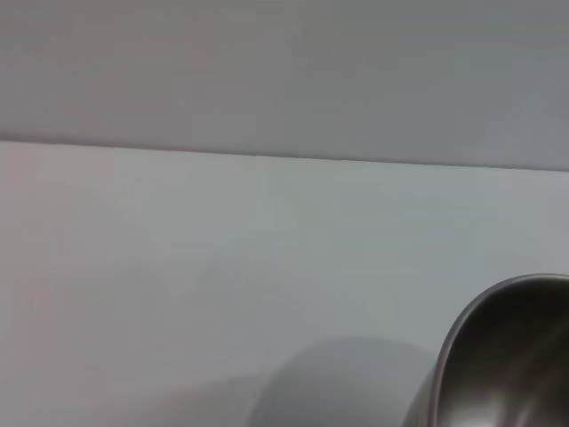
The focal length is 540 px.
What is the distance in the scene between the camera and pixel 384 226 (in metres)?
0.456

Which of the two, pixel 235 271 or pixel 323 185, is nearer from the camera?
pixel 235 271

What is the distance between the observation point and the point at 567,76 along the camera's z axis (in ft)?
1.572

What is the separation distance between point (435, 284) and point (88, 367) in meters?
0.255

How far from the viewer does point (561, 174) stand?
58.9 cm

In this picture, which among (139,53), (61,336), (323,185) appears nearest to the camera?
(61,336)

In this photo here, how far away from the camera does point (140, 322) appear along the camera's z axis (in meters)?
0.323

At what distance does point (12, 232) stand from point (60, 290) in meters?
0.052

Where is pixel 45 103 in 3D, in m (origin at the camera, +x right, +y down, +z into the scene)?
(-0.161, -0.078, 0.379)

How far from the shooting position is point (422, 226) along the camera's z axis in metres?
0.464

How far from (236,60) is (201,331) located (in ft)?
0.640

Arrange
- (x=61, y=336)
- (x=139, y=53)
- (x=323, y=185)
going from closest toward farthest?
1. (x=61, y=336)
2. (x=139, y=53)
3. (x=323, y=185)

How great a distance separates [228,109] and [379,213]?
0.512ft

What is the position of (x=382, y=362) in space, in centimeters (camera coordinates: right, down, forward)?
(6.8, 9.6, 35.4)

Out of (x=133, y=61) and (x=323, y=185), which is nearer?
(x=133, y=61)

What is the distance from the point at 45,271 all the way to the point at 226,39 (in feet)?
0.637

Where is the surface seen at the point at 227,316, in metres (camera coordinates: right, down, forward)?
(-0.033, 0.064, 0.347)

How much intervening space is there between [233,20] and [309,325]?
0.212 m

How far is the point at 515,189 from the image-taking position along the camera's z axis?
21.31 inches

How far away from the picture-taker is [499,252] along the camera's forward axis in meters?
0.460

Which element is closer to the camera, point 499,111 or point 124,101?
point 124,101

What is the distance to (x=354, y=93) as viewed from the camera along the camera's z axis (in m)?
0.449

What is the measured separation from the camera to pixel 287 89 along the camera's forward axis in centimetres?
42.8
